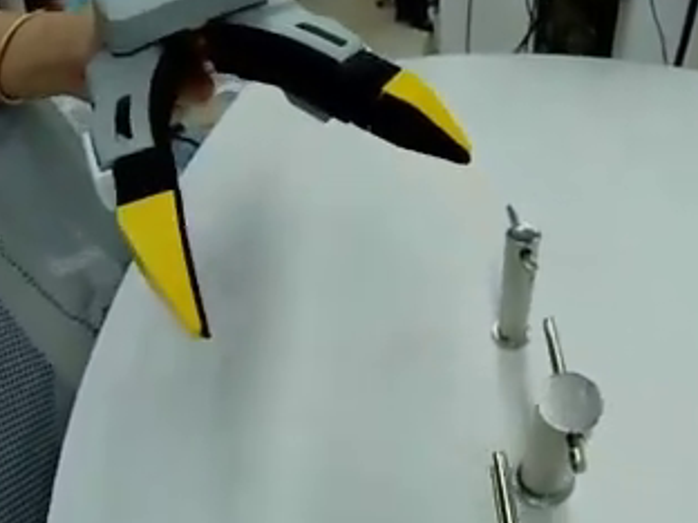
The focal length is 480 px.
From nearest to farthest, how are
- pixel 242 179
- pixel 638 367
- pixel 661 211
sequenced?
1. pixel 638 367
2. pixel 661 211
3. pixel 242 179

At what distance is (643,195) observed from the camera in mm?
274

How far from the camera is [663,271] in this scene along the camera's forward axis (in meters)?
0.222

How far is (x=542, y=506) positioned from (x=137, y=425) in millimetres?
197

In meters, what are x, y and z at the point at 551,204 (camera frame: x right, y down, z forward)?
(0.124, -0.039, 0.278)

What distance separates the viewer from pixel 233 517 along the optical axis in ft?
0.572

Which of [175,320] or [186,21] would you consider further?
[175,320]

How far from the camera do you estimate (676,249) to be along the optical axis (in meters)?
0.232

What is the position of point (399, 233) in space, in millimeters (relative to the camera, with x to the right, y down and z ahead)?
(29, -17, 281)

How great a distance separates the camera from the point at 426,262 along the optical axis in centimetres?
25.8

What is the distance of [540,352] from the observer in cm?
20.1

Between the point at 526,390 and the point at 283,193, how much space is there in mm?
222

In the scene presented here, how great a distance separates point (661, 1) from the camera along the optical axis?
1.395 meters

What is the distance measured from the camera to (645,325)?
19.9cm

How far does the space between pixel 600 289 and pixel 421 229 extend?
0.110 m

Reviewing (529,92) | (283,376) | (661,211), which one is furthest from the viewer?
(529,92)

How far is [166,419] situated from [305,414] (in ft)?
0.249

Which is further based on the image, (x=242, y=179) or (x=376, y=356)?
(x=242, y=179)

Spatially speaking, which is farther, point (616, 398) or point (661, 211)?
point (661, 211)

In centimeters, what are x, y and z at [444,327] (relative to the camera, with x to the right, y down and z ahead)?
(4.5, 3.2, 22.3)

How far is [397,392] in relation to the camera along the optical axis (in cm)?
20.2

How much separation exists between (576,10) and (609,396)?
2.142 m

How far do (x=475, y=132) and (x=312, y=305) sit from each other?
20.1 cm
